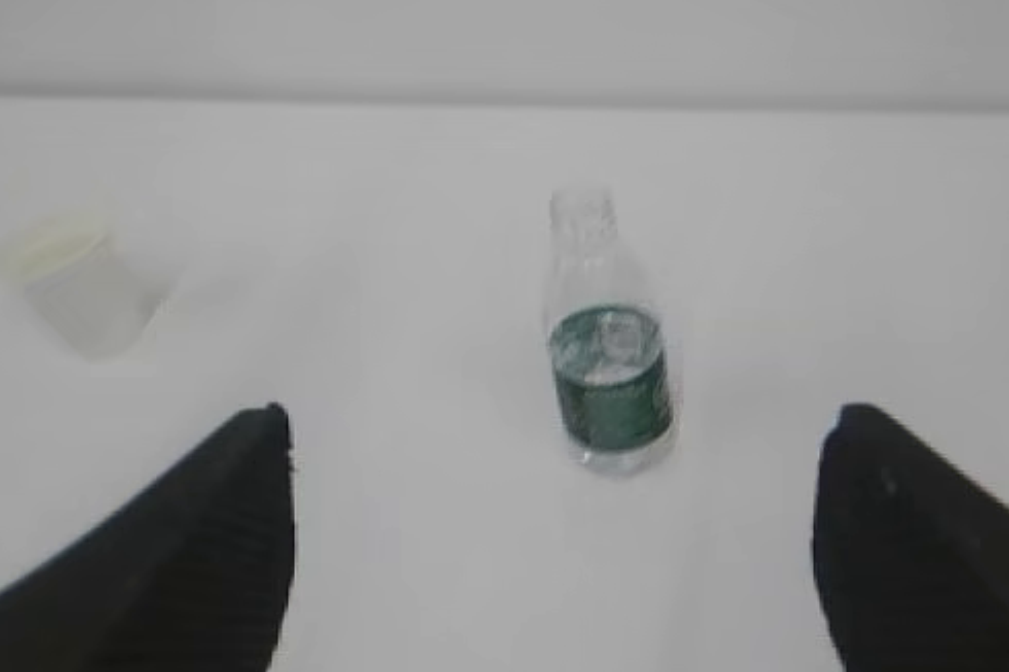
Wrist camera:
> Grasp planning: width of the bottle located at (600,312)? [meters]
0.056 m
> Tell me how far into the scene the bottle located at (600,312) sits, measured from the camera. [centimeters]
47.8 cm
